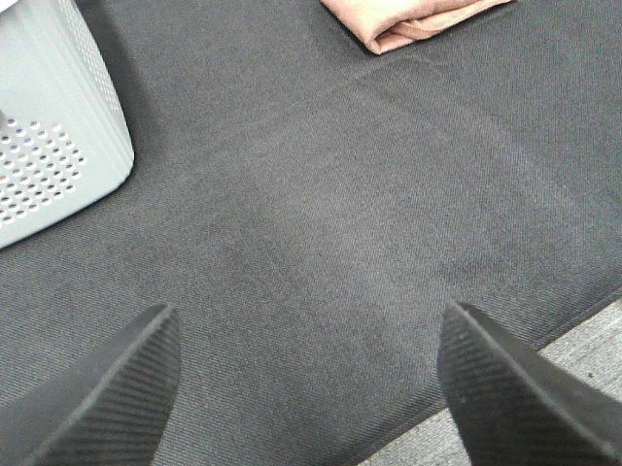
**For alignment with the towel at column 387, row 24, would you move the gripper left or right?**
With respect to the fingers, the towel at column 387, row 24 is located on the right.

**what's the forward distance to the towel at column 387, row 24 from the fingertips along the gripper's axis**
To be level with the towel at column 387, row 24, the gripper must still advance 0.407m.

